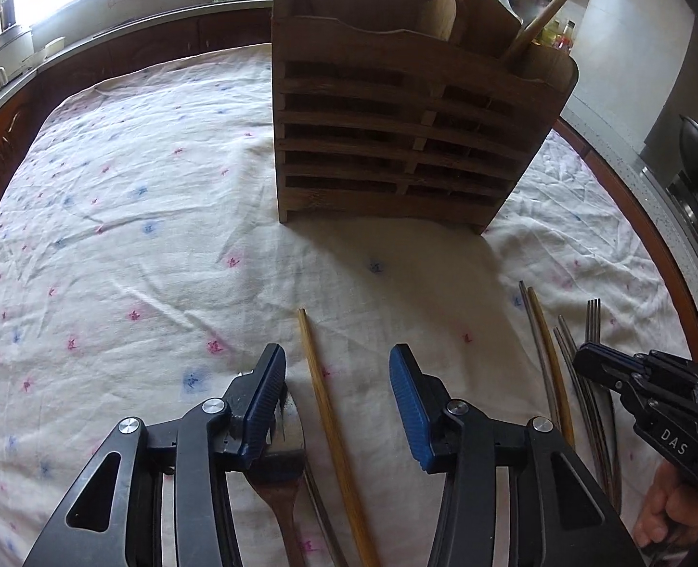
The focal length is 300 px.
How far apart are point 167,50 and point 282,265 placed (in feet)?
3.691

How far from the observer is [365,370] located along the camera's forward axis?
13.2 cm

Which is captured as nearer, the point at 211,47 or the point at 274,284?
the point at 274,284

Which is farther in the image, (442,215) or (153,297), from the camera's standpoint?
(442,215)

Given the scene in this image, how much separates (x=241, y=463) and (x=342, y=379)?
7.1 centimetres

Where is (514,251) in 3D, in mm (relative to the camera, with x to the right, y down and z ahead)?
(121, -23, 192)

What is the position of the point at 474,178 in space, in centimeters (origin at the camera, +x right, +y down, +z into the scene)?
(7.4, -6.1, 15.6)

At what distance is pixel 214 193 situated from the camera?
17.3 centimetres

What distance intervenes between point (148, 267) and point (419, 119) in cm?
16.0

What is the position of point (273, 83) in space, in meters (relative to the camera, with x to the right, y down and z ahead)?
(-0.030, -0.082, 0.099)

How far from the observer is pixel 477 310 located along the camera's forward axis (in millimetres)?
160

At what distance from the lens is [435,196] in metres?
0.166

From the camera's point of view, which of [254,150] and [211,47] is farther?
[211,47]

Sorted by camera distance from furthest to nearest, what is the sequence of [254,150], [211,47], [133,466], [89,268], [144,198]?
[211,47] → [254,150] → [144,198] → [89,268] → [133,466]

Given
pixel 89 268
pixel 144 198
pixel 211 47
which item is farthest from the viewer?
pixel 211 47

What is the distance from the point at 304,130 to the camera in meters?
0.123

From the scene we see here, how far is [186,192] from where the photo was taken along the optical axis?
170mm

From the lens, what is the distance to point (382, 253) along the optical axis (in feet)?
0.552

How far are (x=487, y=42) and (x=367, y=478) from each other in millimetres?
239

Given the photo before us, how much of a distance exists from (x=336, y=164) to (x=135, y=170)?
16.6 cm

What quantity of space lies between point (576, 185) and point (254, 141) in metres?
0.376

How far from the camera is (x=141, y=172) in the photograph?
176 millimetres

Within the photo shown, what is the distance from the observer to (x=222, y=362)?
12.2 cm
